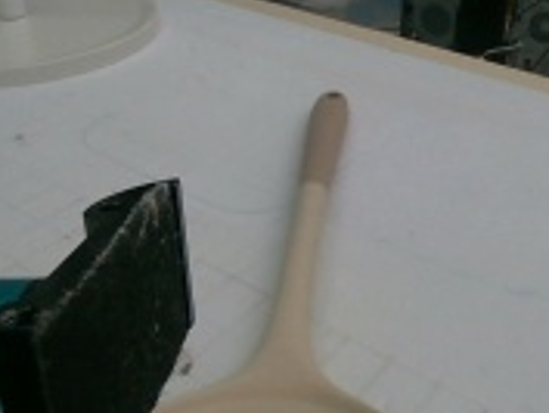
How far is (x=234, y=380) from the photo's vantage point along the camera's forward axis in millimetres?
228

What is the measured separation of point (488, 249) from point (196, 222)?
0.440 feet

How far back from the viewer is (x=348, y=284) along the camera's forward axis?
28.0cm

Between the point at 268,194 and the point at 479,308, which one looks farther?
the point at 268,194

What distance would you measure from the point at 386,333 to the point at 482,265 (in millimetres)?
61

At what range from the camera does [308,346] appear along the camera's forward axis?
0.806ft

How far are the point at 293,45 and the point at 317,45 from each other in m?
0.02

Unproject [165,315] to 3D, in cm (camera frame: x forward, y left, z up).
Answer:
(9.5, 1.4, -1.5)

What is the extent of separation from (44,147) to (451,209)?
22.0 cm

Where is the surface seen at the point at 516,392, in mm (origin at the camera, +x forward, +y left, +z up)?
(228, -85, -65)

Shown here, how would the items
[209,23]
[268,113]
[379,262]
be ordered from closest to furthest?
[379,262], [268,113], [209,23]

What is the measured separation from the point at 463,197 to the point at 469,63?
0.23 meters

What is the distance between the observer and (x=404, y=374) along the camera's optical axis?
23.8cm

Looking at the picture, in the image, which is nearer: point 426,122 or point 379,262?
point 379,262

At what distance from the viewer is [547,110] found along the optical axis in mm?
407

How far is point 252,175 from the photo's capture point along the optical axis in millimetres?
353

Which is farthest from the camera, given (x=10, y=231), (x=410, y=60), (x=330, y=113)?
(x=410, y=60)

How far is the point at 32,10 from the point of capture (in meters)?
0.54

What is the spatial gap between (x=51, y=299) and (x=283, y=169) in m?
0.29

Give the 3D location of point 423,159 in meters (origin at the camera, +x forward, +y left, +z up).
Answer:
(0.362, -0.082, 0.025)

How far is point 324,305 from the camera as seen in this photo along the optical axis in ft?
0.89

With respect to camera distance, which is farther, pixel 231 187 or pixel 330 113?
pixel 330 113

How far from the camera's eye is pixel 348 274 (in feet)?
0.93
